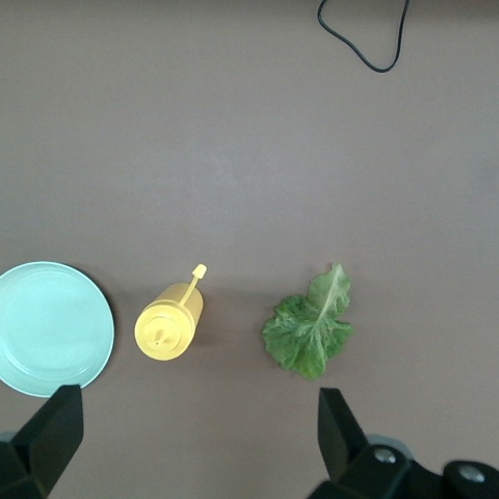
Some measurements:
1. Does the lettuce leaf fit in 80 mm of space side to side? Yes or no?
no
